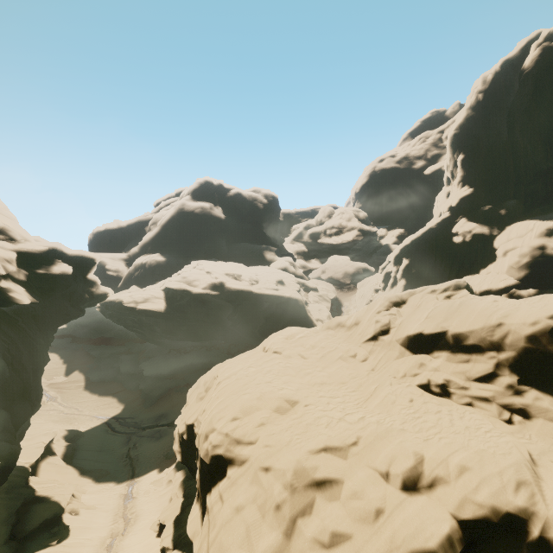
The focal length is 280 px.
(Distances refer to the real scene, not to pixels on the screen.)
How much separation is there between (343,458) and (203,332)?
130ft

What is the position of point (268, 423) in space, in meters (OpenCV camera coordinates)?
(-0.39, 6.94, 13.03)

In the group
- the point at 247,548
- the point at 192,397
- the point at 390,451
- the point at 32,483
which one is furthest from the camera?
the point at 32,483

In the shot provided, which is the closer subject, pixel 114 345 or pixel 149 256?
pixel 114 345

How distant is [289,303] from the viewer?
1876 inches

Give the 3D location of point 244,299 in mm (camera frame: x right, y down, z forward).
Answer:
(-5354, 3887, 46938)

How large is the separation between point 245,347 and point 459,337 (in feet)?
126

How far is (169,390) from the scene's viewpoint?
44969mm

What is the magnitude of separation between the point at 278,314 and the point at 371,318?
27302 mm

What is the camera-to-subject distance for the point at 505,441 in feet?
33.8

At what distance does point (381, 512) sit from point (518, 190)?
4882 centimetres

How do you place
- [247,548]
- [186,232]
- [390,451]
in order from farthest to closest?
[186,232]
[390,451]
[247,548]

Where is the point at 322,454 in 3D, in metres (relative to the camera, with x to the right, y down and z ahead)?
(1.85, 7.11, 11.07)

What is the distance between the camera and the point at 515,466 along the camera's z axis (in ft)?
30.7

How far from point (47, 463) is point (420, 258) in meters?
53.3

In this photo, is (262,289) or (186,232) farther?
(186,232)

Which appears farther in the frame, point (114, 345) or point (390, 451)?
point (114, 345)

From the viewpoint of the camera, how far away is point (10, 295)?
20750mm

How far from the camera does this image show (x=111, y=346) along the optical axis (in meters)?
57.3

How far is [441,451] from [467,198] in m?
44.4

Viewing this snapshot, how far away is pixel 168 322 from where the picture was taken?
4450 cm

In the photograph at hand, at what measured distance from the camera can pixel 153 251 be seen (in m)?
74.1

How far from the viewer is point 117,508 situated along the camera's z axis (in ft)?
76.0
